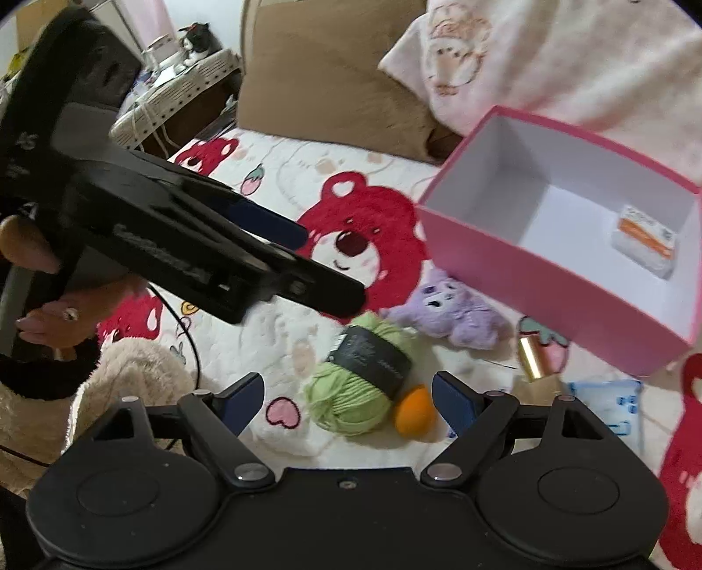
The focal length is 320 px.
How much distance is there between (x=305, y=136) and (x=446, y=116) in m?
0.307

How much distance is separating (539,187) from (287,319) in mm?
382

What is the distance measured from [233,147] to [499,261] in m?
0.694

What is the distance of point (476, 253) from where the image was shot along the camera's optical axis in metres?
0.281

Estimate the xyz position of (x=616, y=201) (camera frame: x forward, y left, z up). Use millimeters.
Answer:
(290, -337, 129)

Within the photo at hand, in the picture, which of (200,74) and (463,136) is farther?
(200,74)

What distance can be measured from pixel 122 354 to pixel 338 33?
0.602 meters

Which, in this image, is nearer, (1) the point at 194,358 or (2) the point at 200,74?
(1) the point at 194,358

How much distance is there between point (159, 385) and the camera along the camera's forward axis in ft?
0.993

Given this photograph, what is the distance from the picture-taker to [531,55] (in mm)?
253

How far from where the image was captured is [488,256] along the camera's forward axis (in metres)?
0.272

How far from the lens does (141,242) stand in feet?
0.258

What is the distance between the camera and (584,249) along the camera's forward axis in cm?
30.9

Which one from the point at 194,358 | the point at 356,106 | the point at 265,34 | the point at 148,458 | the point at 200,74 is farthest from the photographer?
the point at 200,74

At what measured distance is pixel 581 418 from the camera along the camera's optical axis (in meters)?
0.066

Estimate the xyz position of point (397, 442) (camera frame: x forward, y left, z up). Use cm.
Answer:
(29.4, -4.9, -13.4)

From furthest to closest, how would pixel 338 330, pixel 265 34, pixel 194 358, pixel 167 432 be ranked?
1. pixel 265 34
2. pixel 194 358
3. pixel 338 330
4. pixel 167 432

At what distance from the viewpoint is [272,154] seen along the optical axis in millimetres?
624

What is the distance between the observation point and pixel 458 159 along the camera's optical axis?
0.310 m

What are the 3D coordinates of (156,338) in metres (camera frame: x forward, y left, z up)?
(0.463, 0.307, -0.056)

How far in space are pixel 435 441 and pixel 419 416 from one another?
0.035 meters

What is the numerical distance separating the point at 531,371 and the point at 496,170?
28.6 cm

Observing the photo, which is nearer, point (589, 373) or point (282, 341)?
point (589, 373)
